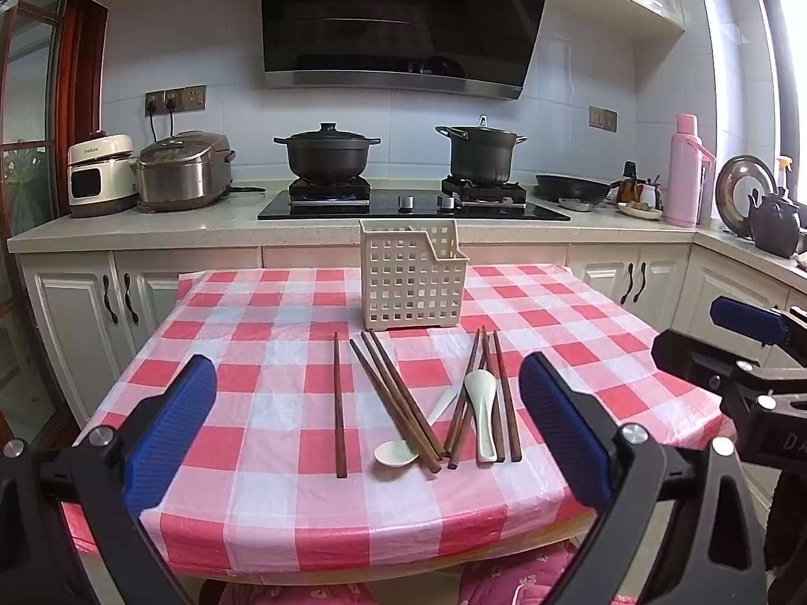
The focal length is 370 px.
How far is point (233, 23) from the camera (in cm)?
107.6
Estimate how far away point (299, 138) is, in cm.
91.7
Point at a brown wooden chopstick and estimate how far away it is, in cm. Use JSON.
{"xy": [404, 426], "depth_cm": 32.0}
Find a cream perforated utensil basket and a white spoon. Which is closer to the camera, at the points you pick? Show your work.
Cream perforated utensil basket: at (410, 262), depth ≈ 48.8 cm
White spoon: at (480, 383), depth ≈ 36.8 cm
Depths: 36.8 < 48.8
Closer: white spoon
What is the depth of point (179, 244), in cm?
71.4
